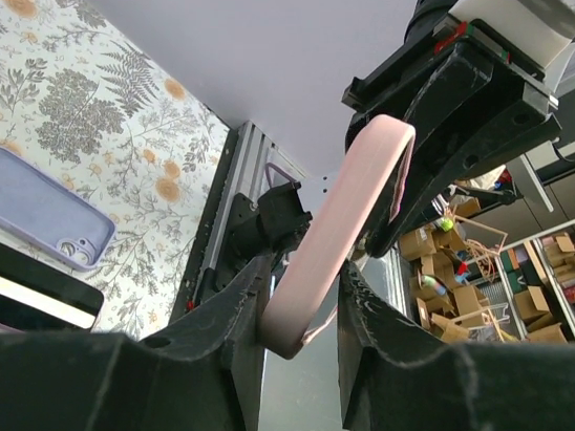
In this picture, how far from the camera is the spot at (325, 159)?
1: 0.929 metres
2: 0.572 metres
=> 1: 0.929 metres
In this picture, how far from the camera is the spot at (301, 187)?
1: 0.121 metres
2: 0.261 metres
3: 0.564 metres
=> 3: 0.564 metres
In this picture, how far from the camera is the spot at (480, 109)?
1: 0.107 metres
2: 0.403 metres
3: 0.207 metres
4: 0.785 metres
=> 3: 0.207 metres
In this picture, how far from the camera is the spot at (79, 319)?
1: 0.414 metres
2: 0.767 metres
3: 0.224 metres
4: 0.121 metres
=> 1: 0.414 metres
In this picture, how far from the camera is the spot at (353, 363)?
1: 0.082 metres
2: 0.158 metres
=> 1: 0.082 metres
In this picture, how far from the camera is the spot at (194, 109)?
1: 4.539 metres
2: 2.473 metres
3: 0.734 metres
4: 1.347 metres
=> 3: 0.734 metres
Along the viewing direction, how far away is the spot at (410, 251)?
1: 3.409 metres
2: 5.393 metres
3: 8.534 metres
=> 1: 3.409 metres
